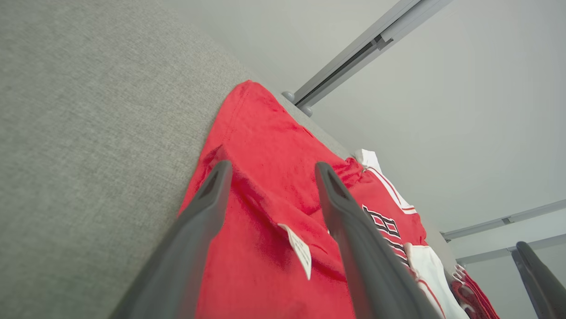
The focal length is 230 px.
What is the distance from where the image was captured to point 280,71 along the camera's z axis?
0.579 m

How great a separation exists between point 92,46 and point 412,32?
58.8 centimetres

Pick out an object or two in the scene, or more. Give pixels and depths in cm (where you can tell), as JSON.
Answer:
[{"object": "red cloth", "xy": [268, 177], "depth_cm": 19.5}, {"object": "tag", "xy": [300, 252]}]

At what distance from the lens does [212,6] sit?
476 mm

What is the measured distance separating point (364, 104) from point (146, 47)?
0.578 metres

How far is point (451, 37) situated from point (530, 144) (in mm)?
506

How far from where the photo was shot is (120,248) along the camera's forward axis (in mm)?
109

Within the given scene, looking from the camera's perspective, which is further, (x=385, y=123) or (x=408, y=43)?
(x=385, y=123)

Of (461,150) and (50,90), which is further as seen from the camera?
(461,150)

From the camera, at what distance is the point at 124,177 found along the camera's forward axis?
0.408 ft

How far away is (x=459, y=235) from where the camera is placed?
3.660ft

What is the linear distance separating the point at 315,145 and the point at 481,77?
1.885ft

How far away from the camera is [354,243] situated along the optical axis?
2.73 inches

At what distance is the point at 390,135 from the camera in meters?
0.710

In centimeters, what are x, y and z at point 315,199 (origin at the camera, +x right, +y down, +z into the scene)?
(3.1, 3.8, 22.0)

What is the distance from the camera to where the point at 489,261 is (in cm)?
99.7

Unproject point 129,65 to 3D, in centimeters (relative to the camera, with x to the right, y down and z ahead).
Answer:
(-11.5, -7.1, 16.3)

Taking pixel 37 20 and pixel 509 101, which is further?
pixel 509 101
